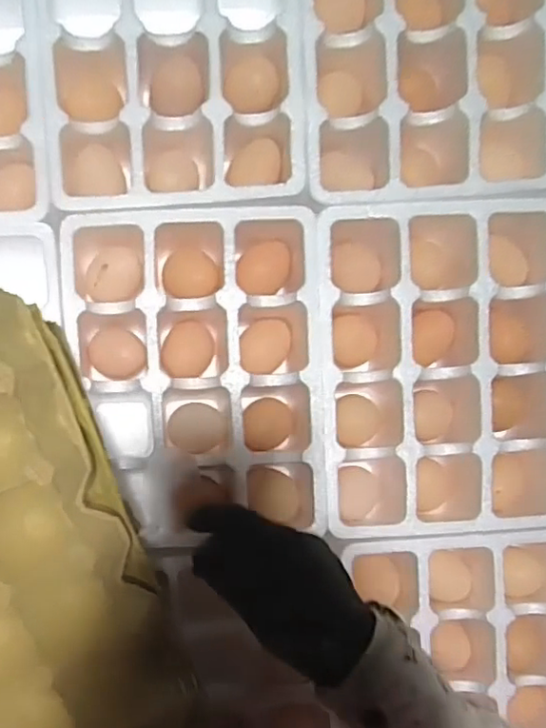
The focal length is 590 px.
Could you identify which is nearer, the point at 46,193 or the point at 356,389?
the point at 46,193

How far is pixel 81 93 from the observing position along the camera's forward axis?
0.480m

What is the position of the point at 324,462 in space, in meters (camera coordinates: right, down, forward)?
(0.037, 0.077, 0.446)

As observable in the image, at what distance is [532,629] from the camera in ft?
1.562

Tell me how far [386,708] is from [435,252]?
36.4 centimetres

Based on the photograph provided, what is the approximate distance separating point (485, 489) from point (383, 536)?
0.280ft

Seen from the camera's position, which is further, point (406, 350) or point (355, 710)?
point (406, 350)

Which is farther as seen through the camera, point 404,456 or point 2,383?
point 404,456

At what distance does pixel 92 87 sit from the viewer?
483mm

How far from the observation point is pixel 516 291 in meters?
0.516

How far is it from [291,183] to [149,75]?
135mm

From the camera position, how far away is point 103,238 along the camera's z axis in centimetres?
48.4

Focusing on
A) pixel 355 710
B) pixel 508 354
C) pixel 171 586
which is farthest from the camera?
pixel 508 354

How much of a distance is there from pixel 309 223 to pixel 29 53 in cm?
22.9

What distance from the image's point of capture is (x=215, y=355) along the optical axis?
492 mm

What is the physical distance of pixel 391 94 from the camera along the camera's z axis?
1.655ft

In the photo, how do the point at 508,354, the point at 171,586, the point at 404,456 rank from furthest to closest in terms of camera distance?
1. the point at 508,354
2. the point at 404,456
3. the point at 171,586

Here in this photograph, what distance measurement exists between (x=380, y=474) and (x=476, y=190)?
0.704ft

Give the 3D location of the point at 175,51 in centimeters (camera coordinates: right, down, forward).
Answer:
(-7.7, -21.7, 49.0)

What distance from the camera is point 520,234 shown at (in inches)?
21.19

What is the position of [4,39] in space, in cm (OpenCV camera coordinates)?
(-19.8, -22.6, 46.7)

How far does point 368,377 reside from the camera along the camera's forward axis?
47.4 cm

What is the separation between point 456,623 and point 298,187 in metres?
0.361
